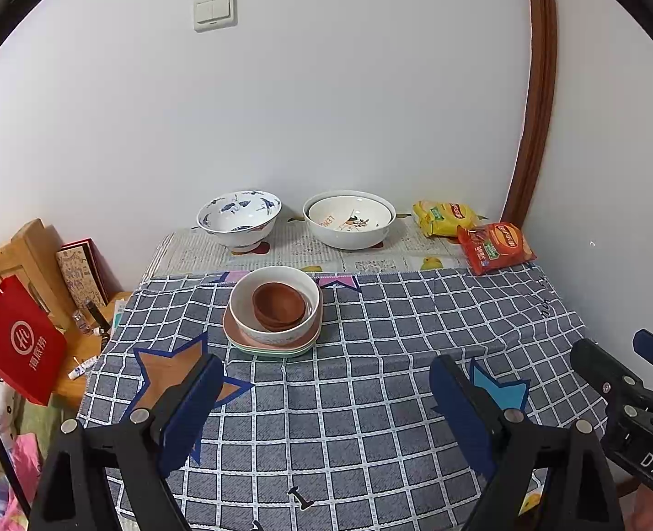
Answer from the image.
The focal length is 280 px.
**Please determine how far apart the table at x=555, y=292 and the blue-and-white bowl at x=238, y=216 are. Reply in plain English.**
distance from the table at x=555, y=292 to the blue-and-white bowl at x=238, y=216 is roughly 29.8 in

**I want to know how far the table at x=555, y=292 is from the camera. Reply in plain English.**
The table at x=555, y=292 lies at roughly 18.9 in from the camera.

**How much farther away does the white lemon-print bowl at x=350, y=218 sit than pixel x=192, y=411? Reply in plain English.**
In this image, the white lemon-print bowl at x=350, y=218 is behind pixel x=192, y=411 by roughly 22.7 in.

